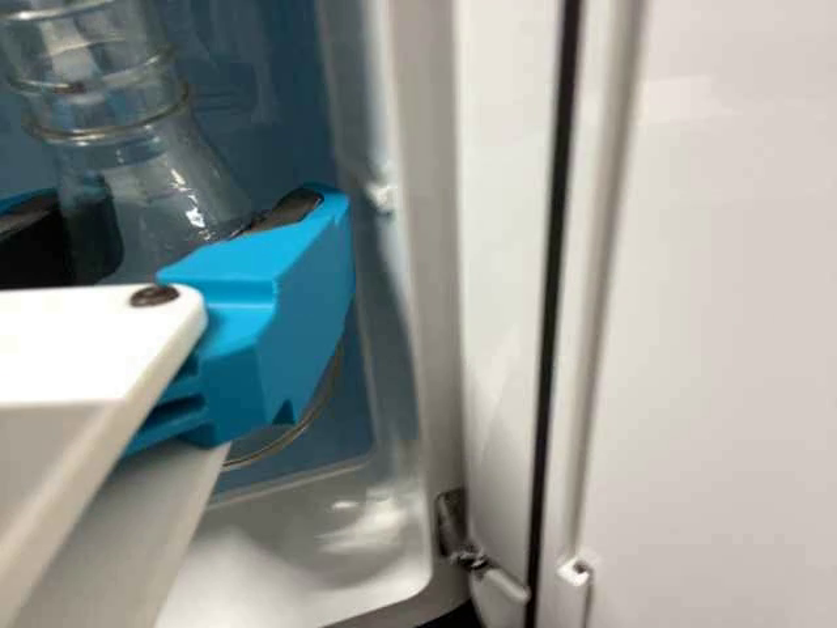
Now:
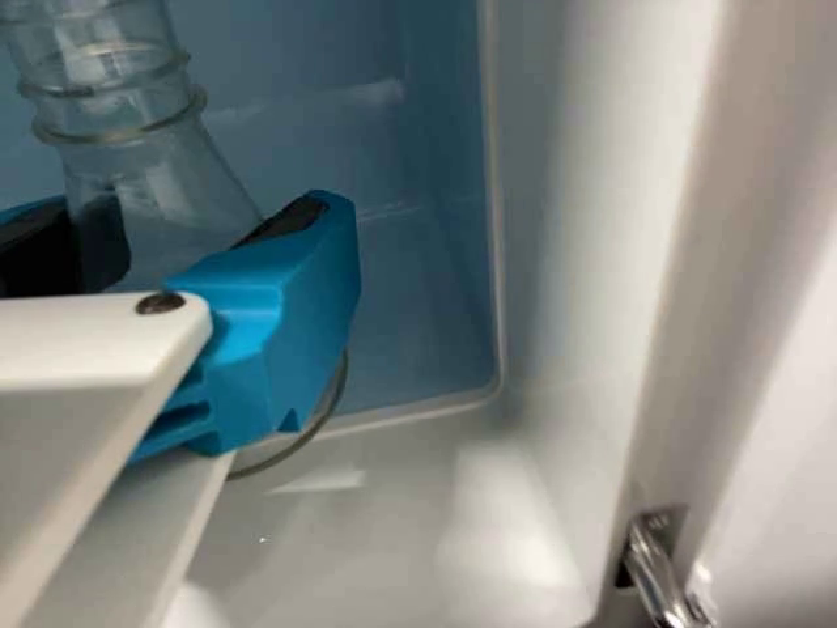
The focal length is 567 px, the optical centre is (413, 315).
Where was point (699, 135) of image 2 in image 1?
[418, 306]
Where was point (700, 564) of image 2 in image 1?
[470, 518]
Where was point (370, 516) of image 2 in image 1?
[289, 542]
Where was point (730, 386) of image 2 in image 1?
[461, 413]
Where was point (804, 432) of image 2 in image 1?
[485, 427]
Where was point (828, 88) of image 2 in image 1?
[459, 289]
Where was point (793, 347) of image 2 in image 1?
[474, 389]
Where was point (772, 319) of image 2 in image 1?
[466, 378]
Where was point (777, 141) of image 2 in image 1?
[447, 308]
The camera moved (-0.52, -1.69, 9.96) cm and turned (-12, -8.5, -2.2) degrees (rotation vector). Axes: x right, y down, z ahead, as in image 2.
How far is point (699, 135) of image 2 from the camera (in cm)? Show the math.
Match in image 1: (418, 306)
Lens distortion: small
Without the rotation = (418, 306) rotated by (12, 8.5, 2.2) degrees = (507, 186)
Disparity in x = 507 − 699 = -192 px
Pixels from centre = 507 − 413 = 94 px
Depth = (focal length × move right − pixels from centre × move ahead) ÷ disparity = (567 × (-0.52) − 94 × 9.96) ÷ (-192) = (-294.84 − 936.24) ÷ (-192) = -1231.08 ÷ (-192) = 6.4 cm
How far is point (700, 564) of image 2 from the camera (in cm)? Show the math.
Match in image 1: (470, 518)
Lens distortion: small
Without the rotation = (470, 518) rotated by (12, 8.5, 2.2) degrees = (546, 398)
Disparity in y = 398 − 564 = -166 px
Pixels from centre = 398 − 315 = 83 px
Depth = (focal length × move down − pixels from centre × move ahead) ÷ disparity = (567 × (-1.69) − 83 × 9.96) ÷ (-166) = (-958.23 − 826.68) ÷ (-166) = -1784.91 ÷ (-166) = 10.8 cm
